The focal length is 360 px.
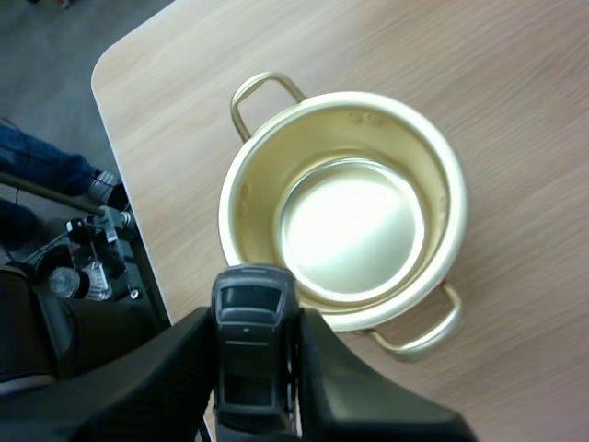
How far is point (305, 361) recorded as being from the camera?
0.09 m

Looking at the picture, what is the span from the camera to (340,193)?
307mm

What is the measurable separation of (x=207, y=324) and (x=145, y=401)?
1.56 inches

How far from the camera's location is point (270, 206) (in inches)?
11.97

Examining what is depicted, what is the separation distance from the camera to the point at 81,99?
150.7cm

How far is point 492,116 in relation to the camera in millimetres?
291

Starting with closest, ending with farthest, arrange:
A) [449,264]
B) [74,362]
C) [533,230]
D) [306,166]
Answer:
[449,264] → [74,362] → [533,230] → [306,166]

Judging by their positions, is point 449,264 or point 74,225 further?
point 74,225

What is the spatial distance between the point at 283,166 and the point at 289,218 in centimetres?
4.6

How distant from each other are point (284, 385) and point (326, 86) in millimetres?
305

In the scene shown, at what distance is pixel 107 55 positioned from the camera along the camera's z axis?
1.491 feet

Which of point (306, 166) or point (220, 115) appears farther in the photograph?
point (220, 115)

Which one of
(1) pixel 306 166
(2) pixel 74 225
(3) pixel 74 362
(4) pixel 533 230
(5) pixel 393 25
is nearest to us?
(3) pixel 74 362

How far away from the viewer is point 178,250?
0.34m

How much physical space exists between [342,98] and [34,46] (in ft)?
6.82

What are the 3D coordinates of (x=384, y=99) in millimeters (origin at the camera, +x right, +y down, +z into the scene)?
(61, -87, 248)

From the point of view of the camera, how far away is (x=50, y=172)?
102.1 centimetres

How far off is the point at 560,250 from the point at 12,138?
117.7 centimetres

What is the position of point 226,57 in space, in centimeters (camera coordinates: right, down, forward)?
(-7.7, -18.5, 39.2)

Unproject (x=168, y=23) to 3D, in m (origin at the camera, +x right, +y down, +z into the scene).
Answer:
(-0.158, -0.248, 0.436)

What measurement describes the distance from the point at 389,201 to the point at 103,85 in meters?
0.38

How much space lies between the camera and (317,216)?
307 millimetres

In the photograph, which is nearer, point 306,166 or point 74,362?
point 74,362
